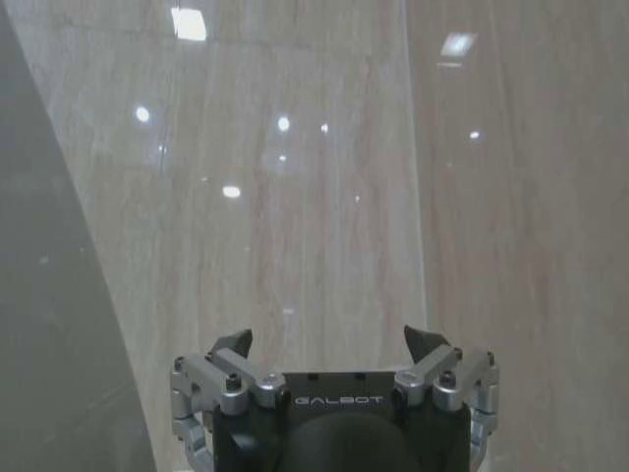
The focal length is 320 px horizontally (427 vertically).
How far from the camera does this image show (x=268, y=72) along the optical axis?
2.114 feet

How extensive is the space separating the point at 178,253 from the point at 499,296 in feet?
1.608

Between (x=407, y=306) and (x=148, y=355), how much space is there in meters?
0.443

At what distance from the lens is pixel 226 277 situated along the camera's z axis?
547 millimetres

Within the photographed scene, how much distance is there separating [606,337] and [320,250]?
39.9 centimetres

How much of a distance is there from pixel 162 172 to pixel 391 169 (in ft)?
1.403

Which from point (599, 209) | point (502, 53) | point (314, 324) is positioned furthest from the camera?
point (314, 324)

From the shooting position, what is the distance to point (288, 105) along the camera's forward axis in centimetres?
63.4

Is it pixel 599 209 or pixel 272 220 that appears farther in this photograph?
pixel 272 220

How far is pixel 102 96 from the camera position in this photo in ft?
1.937

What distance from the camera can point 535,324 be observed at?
12.99 inches

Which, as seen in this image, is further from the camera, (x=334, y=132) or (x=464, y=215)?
(x=334, y=132)

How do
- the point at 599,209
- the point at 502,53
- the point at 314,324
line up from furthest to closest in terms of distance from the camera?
the point at 314,324, the point at 502,53, the point at 599,209

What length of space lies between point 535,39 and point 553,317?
223 mm

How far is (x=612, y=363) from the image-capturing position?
0.251 m

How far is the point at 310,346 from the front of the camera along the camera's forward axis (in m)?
0.548

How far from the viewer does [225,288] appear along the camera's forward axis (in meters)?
0.543

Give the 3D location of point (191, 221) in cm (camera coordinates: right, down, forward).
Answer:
(-22.2, -2.5, 55.7)

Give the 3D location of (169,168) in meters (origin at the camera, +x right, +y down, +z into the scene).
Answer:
(-0.267, -0.098, 0.572)

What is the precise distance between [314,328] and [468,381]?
434 millimetres

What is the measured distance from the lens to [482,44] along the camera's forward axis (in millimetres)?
436

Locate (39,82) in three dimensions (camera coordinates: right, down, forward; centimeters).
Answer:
(-51.5, -22.1, 58.2)

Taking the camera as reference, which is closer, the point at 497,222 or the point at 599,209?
the point at 599,209
